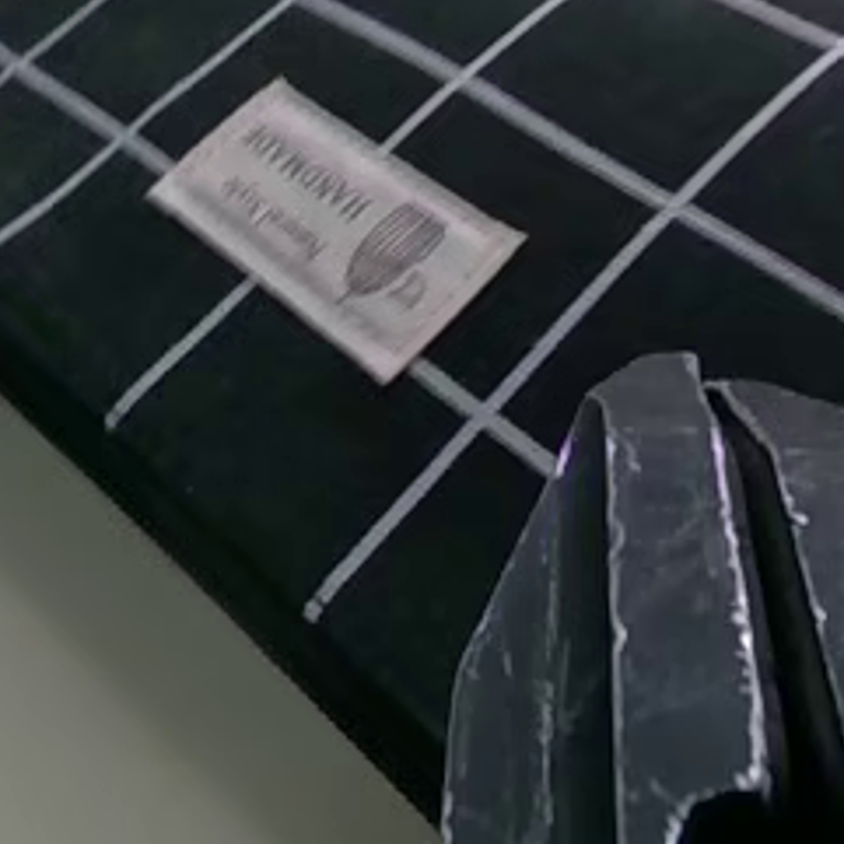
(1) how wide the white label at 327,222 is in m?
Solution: 0.023 m
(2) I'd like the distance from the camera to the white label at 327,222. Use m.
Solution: 0.178 m
